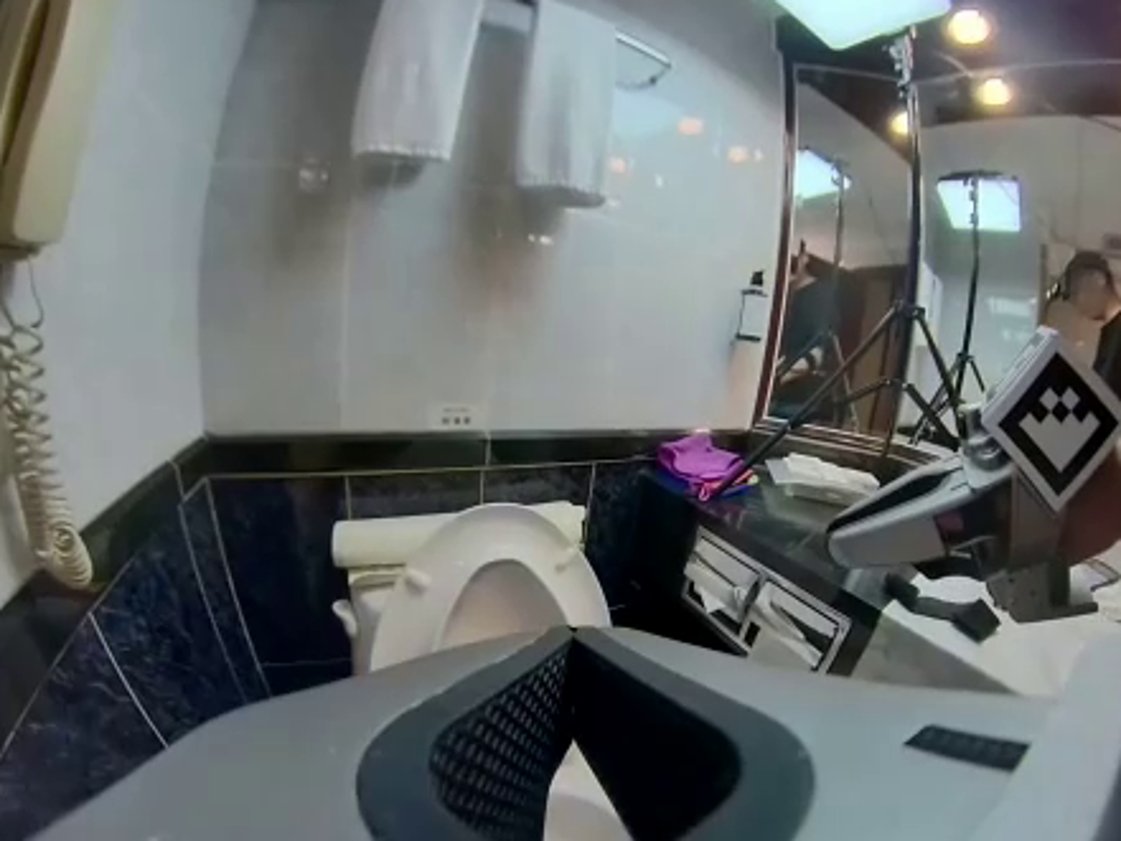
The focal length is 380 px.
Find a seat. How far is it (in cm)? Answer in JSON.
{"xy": [522, 529], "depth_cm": 52.3}
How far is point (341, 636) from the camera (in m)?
0.635
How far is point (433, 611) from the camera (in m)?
0.453
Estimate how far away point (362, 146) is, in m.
0.389
